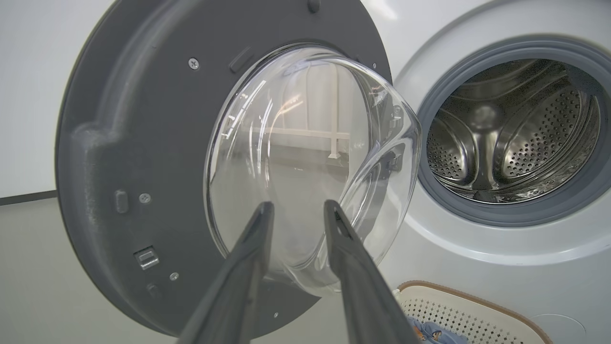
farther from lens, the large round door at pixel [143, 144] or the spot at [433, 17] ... The spot at [433, 17]
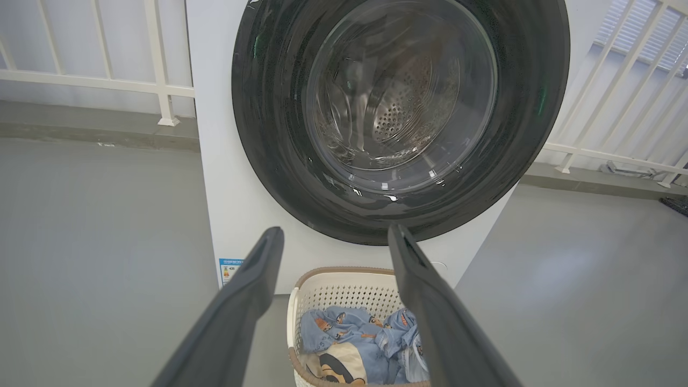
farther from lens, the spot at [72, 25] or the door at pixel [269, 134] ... The spot at [72, 25]
